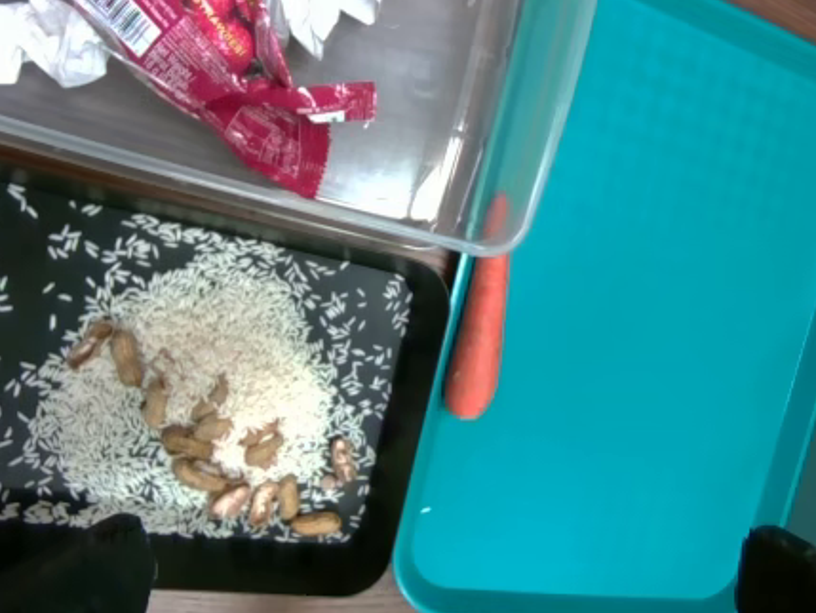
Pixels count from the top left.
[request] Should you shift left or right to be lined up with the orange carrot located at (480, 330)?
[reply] right
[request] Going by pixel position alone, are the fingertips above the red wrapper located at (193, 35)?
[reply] no
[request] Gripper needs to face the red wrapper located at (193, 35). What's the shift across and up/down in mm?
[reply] 111 to the left, 69 up
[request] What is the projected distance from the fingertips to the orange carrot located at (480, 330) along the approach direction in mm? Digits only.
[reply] 245
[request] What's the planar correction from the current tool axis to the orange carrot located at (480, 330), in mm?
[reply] 19 to the right, 83 down
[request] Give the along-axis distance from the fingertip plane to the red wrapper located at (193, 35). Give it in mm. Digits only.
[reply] 227
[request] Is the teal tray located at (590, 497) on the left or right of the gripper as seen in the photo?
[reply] right
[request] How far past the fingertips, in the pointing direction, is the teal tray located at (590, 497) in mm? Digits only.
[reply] 256
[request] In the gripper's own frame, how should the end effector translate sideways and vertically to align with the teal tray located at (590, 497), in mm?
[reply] 98 to the right, 216 down
